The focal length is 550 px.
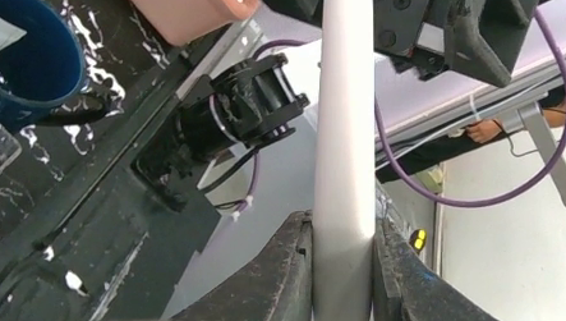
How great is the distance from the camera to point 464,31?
14.5 cm

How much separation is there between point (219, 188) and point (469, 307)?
588mm

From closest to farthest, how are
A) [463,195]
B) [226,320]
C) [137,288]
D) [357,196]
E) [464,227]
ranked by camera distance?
[226,320] < [357,196] < [137,288] < [464,227] < [463,195]

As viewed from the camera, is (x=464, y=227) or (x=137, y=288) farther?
(x=464, y=227)

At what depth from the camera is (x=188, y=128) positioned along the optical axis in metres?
0.618

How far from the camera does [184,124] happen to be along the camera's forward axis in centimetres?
62.2

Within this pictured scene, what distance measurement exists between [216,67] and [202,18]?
0.125 m

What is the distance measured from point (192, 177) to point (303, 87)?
0.525 feet

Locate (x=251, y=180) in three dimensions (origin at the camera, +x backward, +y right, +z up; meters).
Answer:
(-0.708, -0.038, -0.026)

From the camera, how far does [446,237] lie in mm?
3153

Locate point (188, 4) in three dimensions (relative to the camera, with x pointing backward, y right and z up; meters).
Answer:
(-0.624, -0.103, 0.172)

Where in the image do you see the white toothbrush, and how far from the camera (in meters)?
(348, 73), 0.131 meters

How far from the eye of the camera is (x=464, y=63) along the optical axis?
0.578 feet

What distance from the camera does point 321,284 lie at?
0.124 meters

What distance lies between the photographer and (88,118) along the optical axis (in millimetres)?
434

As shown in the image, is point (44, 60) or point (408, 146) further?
point (408, 146)

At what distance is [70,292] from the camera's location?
0.460 metres

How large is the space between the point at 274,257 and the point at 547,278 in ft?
9.384
